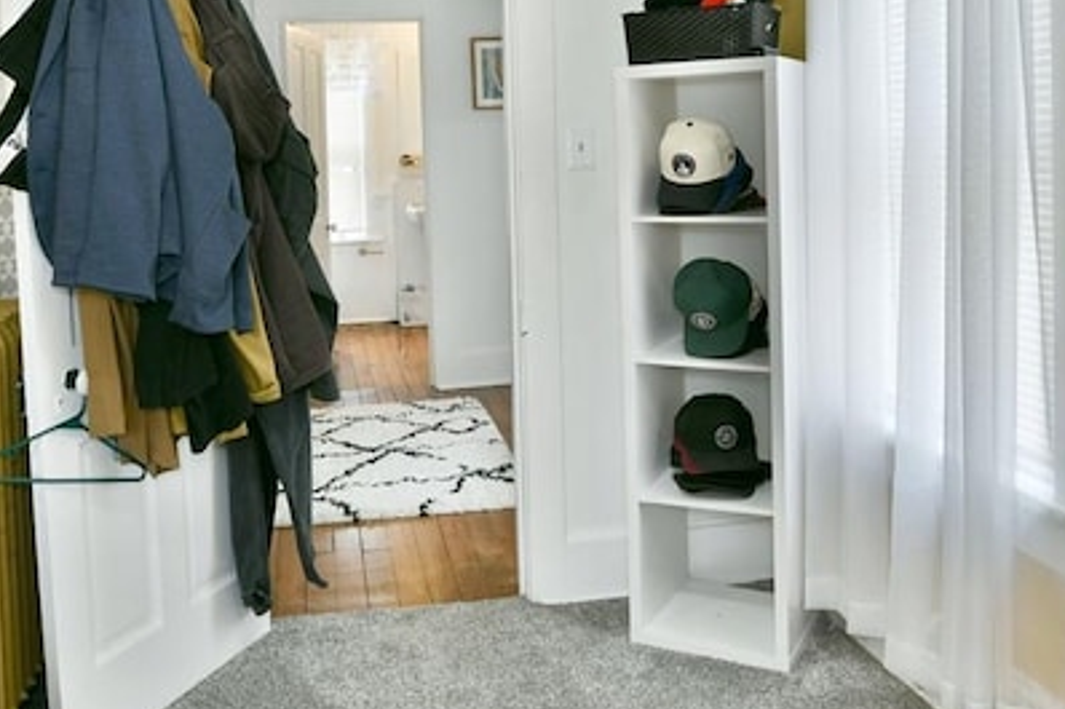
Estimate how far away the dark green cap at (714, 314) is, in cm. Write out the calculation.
Endpoints: (718, 258), (718, 359)
Real size: about 25.1 cm
Size in the image = 359 - 258 = 101 px
Focal length: about 1010 px
Depth = focal length * real size / size in the image = 1010 * 25.1 / 101 = 251.0 cm
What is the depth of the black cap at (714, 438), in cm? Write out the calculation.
Endpoints: (721, 393), (721, 494)
Real size: about 25.5 cm
Size in the image = 494 - 393 = 101 px
Depth = focal length * real size / size in the image = 1010 * 25.5 / 101 = 255.0 cm
